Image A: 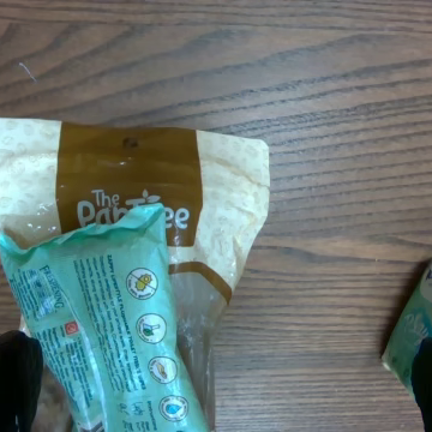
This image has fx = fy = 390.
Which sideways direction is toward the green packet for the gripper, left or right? left
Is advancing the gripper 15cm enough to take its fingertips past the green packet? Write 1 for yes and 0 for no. 1
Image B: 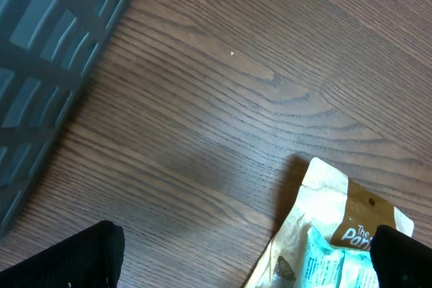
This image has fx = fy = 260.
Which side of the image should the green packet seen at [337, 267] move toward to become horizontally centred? left
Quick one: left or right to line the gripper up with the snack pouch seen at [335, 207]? right
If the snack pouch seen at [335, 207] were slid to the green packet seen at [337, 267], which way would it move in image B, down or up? down
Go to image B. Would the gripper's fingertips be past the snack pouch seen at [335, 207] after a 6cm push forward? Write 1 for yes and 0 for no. 0
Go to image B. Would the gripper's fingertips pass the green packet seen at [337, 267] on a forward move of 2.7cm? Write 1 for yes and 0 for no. 0
